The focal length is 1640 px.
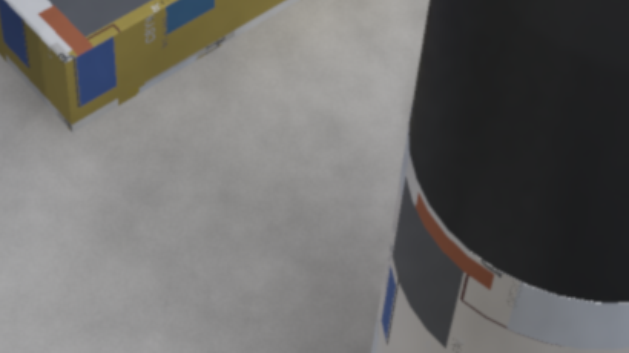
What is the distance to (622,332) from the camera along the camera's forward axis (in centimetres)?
37.3

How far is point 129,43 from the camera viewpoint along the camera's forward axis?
0.563 meters

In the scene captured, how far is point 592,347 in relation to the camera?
1.240 ft

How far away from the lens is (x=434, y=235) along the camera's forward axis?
0.379 metres

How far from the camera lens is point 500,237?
0.357 metres

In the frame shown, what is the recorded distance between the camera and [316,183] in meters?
0.570

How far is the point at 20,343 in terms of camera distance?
20.70 inches

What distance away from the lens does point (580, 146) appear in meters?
0.322
